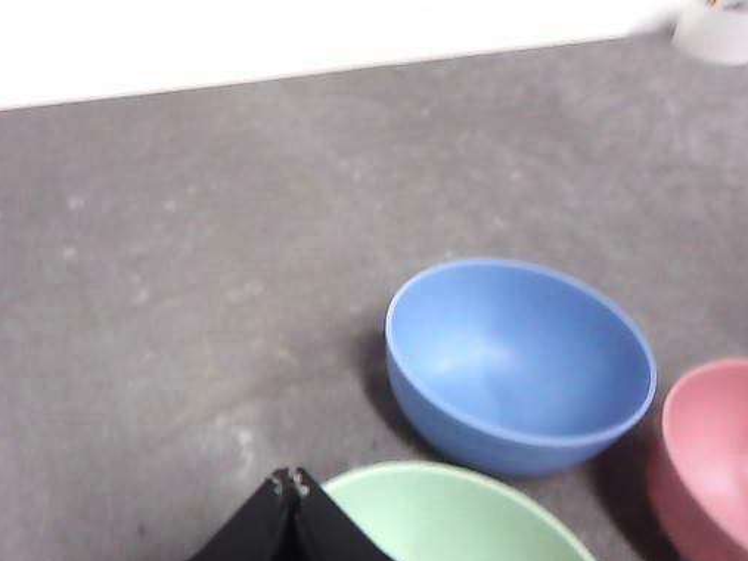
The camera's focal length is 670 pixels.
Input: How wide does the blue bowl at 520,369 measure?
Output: 0.147 m
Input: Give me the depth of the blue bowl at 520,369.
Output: 0.452 m
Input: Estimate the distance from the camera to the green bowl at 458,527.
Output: 0.326 m
